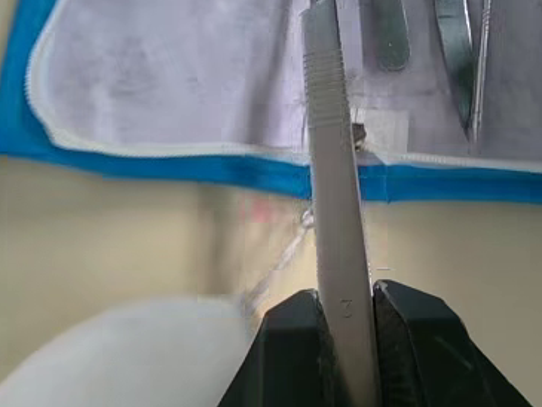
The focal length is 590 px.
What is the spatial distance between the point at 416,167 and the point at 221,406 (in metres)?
0.101

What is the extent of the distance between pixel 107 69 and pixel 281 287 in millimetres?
74

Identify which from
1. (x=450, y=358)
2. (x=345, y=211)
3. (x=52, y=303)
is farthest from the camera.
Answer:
(x=52, y=303)

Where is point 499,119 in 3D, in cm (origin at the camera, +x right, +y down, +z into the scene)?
(6.2, -2.3, 15.7)

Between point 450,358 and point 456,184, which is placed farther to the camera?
point 456,184

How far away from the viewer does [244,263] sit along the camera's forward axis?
0.485 feet

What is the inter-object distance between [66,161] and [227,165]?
0.042 meters

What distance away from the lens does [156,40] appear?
162 millimetres

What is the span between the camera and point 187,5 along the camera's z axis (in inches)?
6.51

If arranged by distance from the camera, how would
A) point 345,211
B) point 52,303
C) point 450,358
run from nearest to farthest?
1. point 450,358
2. point 345,211
3. point 52,303

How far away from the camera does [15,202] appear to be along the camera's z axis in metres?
0.153

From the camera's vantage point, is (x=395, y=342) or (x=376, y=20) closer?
(x=395, y=342)

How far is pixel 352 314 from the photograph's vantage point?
89 mm

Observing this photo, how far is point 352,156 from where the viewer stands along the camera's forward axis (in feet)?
0.354

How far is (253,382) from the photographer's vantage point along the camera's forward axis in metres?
0.070

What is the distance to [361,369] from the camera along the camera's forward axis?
0.084 metres

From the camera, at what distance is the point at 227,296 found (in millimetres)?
145

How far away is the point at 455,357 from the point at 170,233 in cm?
9.4

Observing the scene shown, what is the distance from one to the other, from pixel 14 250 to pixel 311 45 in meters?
0.089

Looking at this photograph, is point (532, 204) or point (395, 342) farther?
point (532, 204)

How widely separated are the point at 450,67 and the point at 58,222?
112 mm

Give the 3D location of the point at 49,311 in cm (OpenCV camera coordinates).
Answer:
(-5.4, 2.7, 14.4)

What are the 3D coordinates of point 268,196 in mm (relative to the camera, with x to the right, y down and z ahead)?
(-1, -2, 152)
